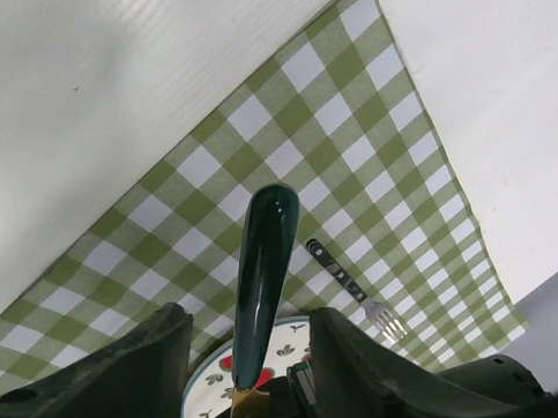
If you had to point to where the fork at (379,313) isn't, would you point left or right of centre?
=> Left
Relative to the fork at (379,313), does the gripper go toward or away from it when sliding slightly left in the camera's view?
=> Away from
